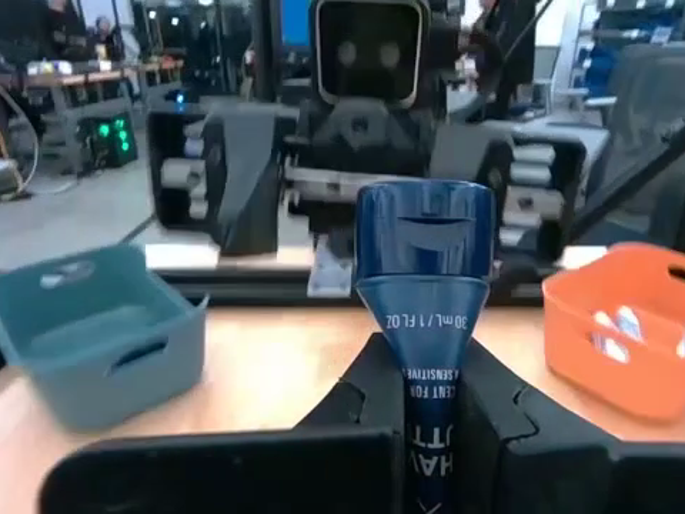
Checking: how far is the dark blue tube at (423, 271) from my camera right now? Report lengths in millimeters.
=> Somewhere near 85 millimeters.
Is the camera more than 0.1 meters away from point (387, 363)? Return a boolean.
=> False
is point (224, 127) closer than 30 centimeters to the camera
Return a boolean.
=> True
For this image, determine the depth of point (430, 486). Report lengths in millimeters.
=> The camera is 78 millimeters from point (430, 486).
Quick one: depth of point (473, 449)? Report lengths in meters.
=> Depth: 0.069 meters.
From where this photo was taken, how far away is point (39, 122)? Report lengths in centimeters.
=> It's about 409.6 centimeters away.
